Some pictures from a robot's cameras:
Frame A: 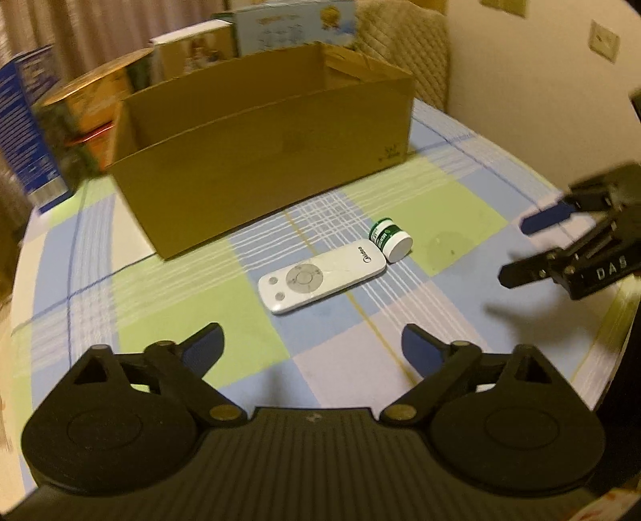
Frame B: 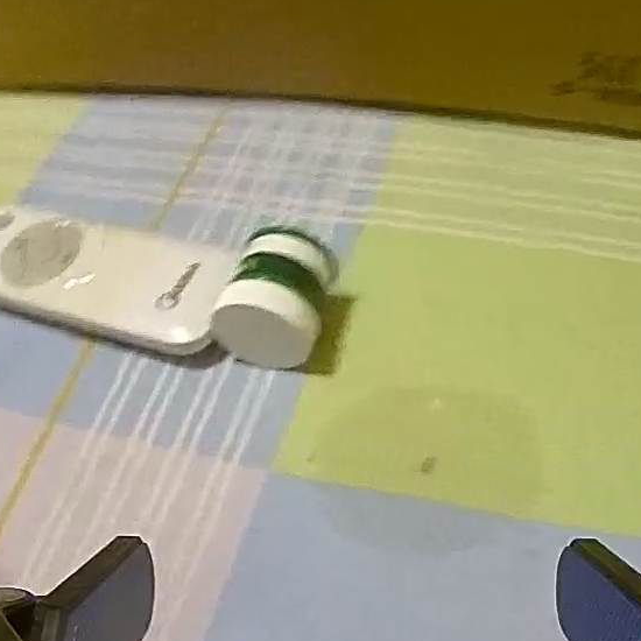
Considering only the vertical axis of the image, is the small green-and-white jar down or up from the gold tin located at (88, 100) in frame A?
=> down
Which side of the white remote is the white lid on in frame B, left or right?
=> right
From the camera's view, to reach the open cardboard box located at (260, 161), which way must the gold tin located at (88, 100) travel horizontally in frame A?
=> right
